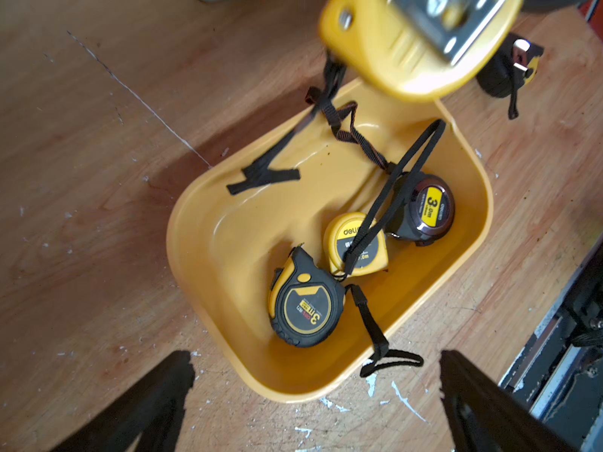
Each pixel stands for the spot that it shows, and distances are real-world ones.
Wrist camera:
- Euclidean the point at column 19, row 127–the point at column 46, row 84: 4.1 centimeters
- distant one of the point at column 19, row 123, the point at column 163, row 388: The point at column 19, row 123
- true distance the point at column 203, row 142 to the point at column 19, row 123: 14.7 centimeters
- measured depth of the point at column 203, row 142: 24.4 centimeters
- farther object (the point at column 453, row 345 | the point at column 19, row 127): The point at column 453, row 345
